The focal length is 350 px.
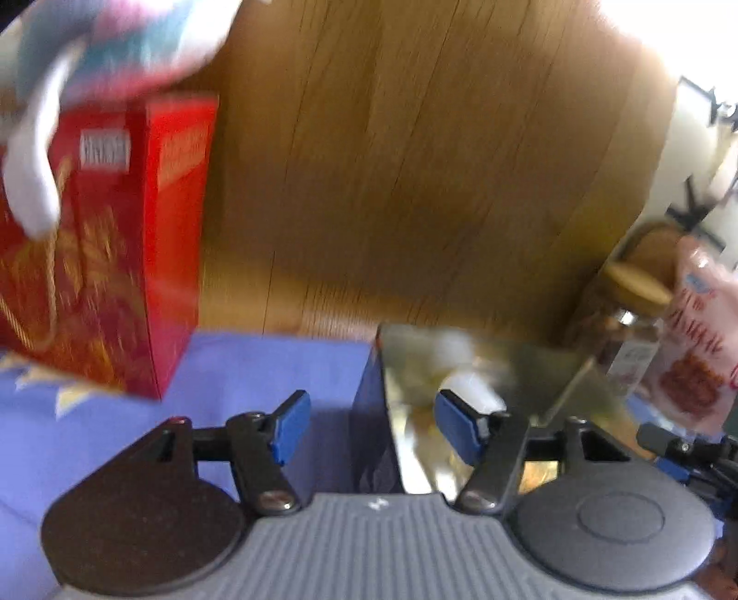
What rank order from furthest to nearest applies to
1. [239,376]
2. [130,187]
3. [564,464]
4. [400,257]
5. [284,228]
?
[400,257] > [284,228] > [239,376] > [130,187] > [564,464]

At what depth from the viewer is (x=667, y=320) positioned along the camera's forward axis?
329 mm

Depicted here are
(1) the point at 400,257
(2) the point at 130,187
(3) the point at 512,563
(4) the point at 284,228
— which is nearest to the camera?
(3) the point at 512,563

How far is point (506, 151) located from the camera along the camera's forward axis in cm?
23.9

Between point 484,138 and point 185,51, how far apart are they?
0.22m

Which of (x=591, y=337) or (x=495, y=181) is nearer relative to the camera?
(x=495, y=181)

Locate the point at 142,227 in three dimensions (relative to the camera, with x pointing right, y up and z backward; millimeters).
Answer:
(-117, 44, -138)

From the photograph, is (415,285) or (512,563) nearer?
(512,563)

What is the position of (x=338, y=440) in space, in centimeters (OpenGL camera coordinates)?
(-2.7, -8.5, -22.5)

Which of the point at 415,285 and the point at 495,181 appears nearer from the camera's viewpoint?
the point at 495,181

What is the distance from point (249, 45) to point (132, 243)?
0.16 meters

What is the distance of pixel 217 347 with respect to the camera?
0.26m

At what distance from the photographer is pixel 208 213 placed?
9.74 inches

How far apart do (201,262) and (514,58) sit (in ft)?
0.99

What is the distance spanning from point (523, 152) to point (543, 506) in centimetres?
26.7

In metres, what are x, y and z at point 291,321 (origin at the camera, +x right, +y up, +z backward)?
(-0.083, -0.005, -0.321)

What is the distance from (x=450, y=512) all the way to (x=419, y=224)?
0.25 m

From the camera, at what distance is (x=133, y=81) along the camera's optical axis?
103 mm

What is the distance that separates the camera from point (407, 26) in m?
0.17

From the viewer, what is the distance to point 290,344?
28.4 cm

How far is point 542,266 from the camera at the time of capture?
1.042ft

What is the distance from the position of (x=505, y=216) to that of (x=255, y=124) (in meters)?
0.22

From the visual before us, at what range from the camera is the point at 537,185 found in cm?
26.0
